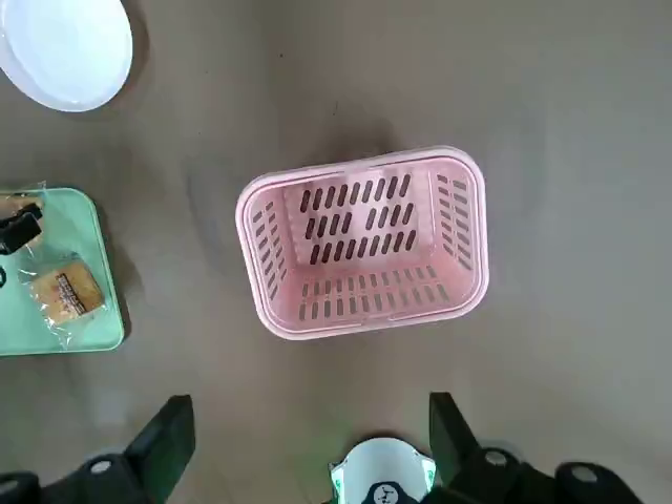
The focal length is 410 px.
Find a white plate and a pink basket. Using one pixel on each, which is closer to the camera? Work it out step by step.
White plate: at (66, 49), depth ≈ 53.6 cm
Pink basket: at (368, 244), depth ≈ 61.3 cm
Depths: 53.6 < 61.3
Answer: white plate
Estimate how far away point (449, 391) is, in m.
0.690
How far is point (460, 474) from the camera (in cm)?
9.7
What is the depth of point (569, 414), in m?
0.701
